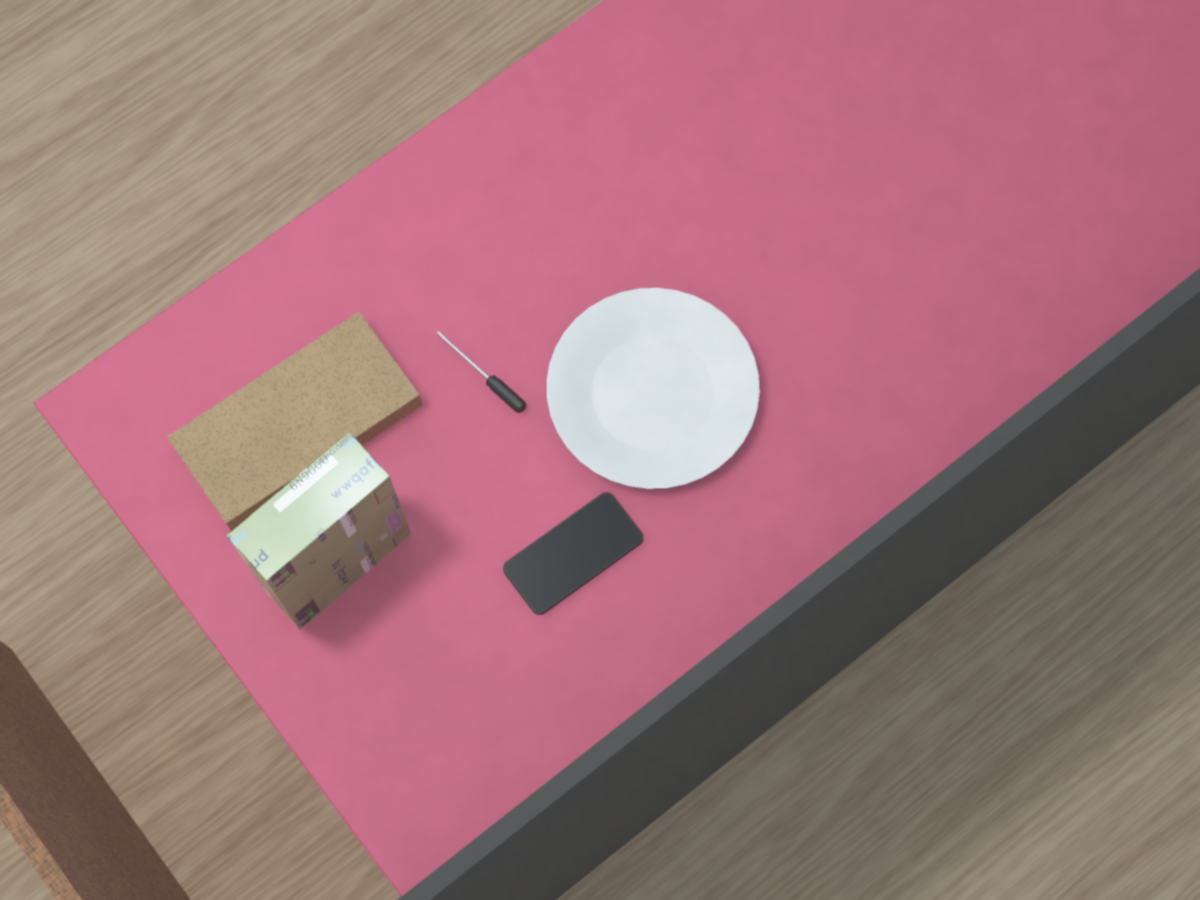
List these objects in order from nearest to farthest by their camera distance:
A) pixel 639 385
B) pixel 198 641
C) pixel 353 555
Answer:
pixel 353 555 → pixel 639 385 → pixel 198 641

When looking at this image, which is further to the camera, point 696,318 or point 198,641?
point 198,641

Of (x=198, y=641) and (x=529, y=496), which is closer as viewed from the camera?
(x=529, y=496)

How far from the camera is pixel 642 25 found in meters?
2.48

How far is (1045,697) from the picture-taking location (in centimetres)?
289.2

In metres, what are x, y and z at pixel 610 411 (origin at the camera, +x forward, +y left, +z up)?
(2.329, -0.012, 0.044)

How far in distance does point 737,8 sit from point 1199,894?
1.35m

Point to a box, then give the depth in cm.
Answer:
(294, 418), 229.6 cm

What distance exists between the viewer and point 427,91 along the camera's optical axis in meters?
3.19

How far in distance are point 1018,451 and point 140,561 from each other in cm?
133.5

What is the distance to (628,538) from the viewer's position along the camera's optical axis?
2.28m

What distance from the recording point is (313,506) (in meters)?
2.07

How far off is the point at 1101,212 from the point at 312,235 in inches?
36.35

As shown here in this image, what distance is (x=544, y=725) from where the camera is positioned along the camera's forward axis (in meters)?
2.22

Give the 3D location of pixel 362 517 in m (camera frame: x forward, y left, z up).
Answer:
(2.118, 0.245, -0.070)

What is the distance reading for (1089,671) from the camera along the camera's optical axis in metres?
2.90

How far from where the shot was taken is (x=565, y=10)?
323.4 centimetres

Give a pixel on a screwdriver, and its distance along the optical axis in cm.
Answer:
[494, 383], 232.9 cm

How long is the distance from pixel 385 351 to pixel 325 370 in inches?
2.78
